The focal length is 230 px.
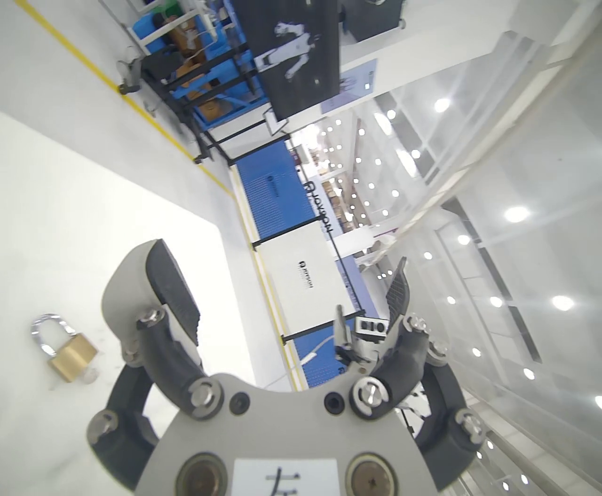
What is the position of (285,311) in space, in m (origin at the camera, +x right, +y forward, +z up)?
(-0.091, 3.094, -0.866)

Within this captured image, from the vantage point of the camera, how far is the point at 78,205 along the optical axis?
0.311 meters

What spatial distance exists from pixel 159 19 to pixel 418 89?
9.454 m

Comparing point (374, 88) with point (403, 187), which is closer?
point (374, 88)

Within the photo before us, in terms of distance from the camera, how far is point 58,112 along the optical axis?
3.388ft

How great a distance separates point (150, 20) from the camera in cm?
204.2

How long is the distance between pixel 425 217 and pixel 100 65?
474.80 inches

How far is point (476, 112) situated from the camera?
6.212m

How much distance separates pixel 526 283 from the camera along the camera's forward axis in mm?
6908

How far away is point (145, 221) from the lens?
1.422 ft

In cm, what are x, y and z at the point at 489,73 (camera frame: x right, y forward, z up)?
(523.7, 539.2, 462.8)

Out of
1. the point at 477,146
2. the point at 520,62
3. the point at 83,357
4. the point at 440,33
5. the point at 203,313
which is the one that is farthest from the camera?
the point at 477,146

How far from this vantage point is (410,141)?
954.1 centimetres

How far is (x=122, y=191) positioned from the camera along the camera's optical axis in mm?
403

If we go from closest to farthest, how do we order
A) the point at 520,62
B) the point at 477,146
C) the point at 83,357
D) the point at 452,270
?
the point at 83,357
the point at 520,62
the point at 477,146
the point at 452,270

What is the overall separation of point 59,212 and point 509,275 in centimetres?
1080.1

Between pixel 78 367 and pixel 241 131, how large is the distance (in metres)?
3.014

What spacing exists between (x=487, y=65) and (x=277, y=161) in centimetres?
672.4

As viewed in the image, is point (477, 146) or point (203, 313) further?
point (477, 146)

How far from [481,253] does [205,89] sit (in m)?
10.541

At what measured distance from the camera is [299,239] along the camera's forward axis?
3203 millimetres

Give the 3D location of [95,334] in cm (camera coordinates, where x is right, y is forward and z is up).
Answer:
(-25.5, 27.6, -11.2)
